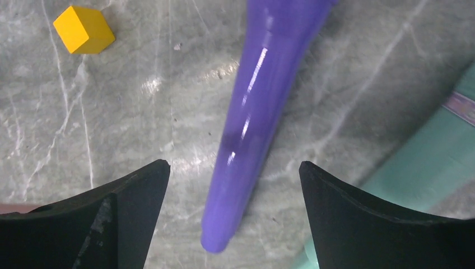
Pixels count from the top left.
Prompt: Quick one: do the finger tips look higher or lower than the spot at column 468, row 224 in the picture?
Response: Higher.

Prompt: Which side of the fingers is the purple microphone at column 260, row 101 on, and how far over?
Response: Right by 1.6 centimetres.

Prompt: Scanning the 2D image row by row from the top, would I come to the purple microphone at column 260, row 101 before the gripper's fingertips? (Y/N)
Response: Y.

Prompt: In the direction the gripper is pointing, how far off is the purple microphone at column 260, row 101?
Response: About 2.3 centimetres.

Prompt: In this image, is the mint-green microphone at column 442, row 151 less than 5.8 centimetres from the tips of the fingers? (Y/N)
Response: N.

